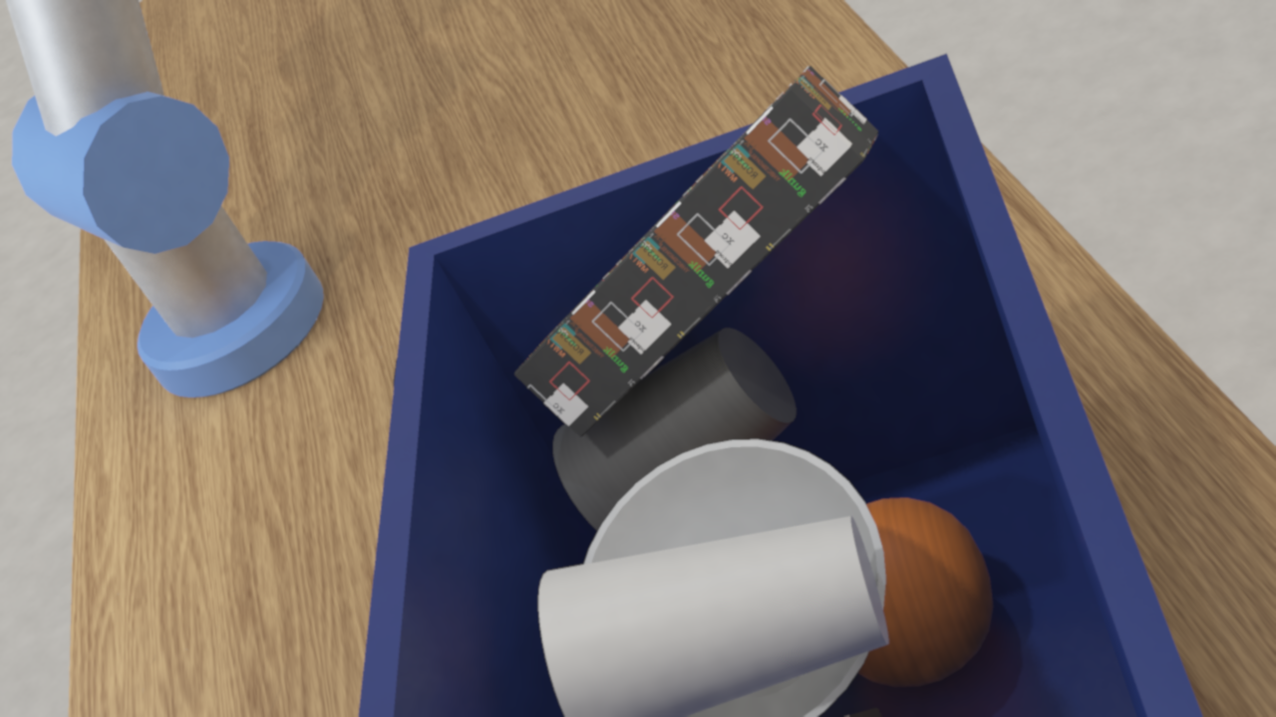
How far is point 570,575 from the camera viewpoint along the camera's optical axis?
0.61 m

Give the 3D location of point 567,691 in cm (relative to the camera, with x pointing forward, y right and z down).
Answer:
(58.4, -2.5, 11.7)

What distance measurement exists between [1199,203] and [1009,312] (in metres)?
1.68

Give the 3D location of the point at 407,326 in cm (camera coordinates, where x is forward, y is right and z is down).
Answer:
(72.8, -10.1, -1.4)

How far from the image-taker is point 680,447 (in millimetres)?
741

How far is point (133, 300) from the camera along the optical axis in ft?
4.32

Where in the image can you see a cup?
[674, 419]

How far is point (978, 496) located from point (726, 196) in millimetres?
240

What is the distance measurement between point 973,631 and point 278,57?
105.1 cm

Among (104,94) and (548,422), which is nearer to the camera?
(548,422)

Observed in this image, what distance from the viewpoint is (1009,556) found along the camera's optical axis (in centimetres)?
79.1

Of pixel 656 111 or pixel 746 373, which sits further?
pixel 656 111

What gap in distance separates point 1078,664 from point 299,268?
658mm

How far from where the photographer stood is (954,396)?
83.2 centimetres

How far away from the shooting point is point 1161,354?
85.4 centimetres

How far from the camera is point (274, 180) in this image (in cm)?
137.6

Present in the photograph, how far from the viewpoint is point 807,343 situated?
80.6 centimetres

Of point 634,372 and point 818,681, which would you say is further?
point 634,372
